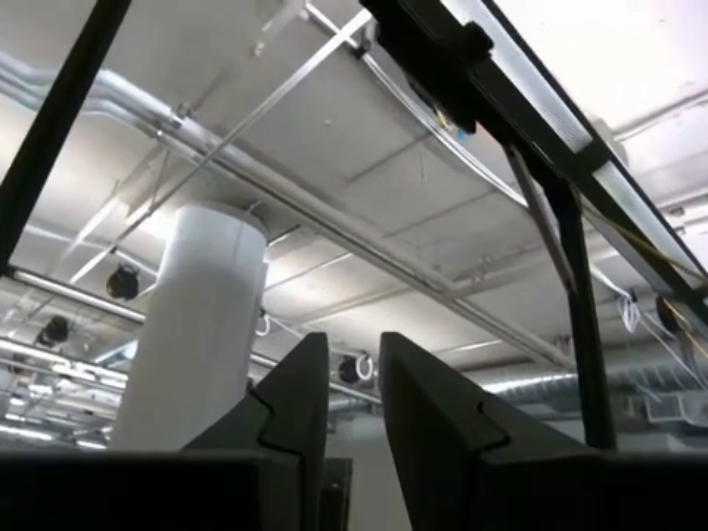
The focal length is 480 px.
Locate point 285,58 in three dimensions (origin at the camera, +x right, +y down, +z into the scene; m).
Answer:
(-0.294, -0.883, 2.015)

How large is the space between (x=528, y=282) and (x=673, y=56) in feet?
6.110

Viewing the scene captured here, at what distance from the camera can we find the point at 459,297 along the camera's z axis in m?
3.794

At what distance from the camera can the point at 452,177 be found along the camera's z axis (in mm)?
2943

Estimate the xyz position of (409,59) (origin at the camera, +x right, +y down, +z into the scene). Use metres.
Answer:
(0.088, -0.334, 0.783)

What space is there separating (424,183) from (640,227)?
1.282 m

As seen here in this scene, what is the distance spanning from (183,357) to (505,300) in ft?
8.522

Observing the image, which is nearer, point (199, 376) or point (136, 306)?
point (199, 376)

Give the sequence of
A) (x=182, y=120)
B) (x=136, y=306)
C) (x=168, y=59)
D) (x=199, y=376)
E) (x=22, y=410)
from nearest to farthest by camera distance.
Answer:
(x=168, y=59)
(x=182, y=120)
(x=199, y=376)
(x=136, y=306)
(x=22, y=410)

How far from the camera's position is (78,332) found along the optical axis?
4.489 metres

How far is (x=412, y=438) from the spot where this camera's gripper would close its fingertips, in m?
0.027

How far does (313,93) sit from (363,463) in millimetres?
4215

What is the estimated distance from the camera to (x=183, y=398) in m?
2.541

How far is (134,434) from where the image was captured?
97.40 inches

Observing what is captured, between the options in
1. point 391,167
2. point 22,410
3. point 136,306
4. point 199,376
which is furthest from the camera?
point 22,410

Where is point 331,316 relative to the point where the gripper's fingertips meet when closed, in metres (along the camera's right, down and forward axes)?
(-0.222, 0.456, 4.349)

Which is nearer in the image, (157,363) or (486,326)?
(157,363)

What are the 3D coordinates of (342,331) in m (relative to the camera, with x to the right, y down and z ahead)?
(-0.118, 0.648, 4.725)

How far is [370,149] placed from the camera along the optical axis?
2724 mm

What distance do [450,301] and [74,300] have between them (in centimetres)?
282.8

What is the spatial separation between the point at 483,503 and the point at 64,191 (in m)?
3.622

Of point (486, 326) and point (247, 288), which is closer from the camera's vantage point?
point (247, 288)

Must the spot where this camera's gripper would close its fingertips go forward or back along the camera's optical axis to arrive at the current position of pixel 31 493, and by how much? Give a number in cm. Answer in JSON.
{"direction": "back", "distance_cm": 7.6}

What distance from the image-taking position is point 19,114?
2.298 metres

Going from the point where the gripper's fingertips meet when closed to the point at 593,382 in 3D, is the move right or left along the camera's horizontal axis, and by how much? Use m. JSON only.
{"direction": "right", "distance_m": 0.412}

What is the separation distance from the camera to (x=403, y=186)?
300.2 centimetres

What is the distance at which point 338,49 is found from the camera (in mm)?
2146
